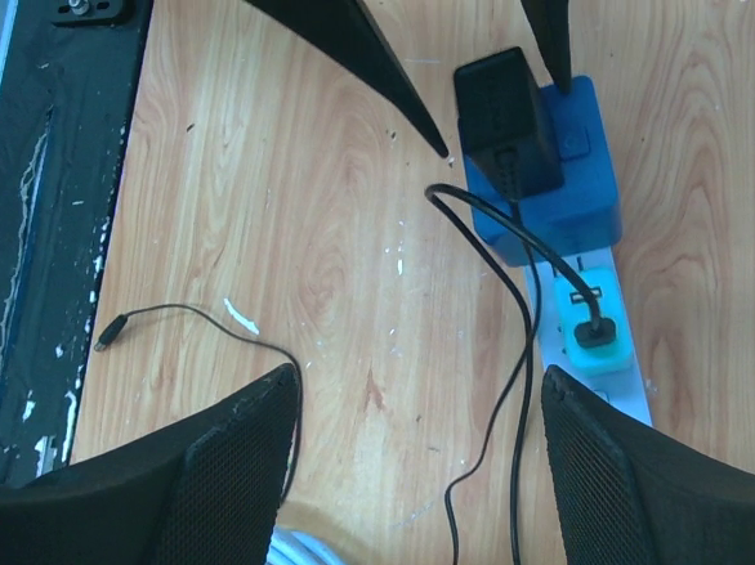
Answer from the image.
For alignment with the blue socket block seen at 572,215, what lateral step should the arm take?
right: 5.7 cm
How far ahead, along the approach direction, is the blue socket block seen at 572,215 from the gripper fingers?
8.4 cm
